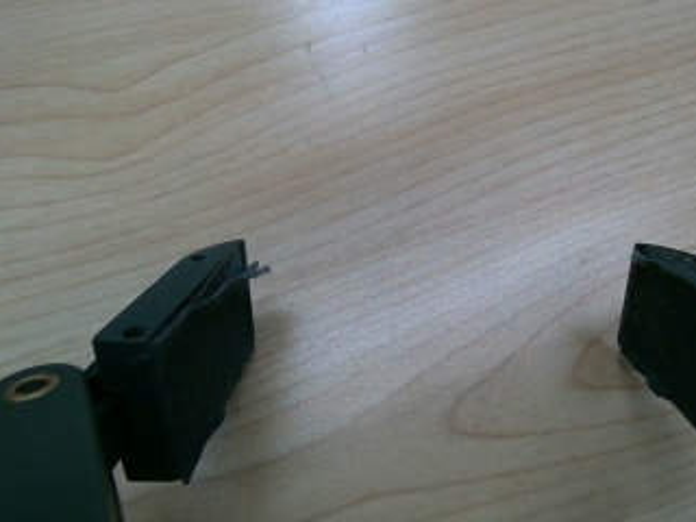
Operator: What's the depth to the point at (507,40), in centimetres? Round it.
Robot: 14 centimetres
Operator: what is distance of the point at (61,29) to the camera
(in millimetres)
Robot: 155 millimetres
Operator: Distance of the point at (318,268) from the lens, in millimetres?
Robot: 111 millimetres
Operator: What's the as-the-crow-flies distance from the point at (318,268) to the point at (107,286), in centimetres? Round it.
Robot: 5 centimetres
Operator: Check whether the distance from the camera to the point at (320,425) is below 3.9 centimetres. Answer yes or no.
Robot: No
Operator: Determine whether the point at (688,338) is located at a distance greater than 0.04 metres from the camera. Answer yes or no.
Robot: Yes
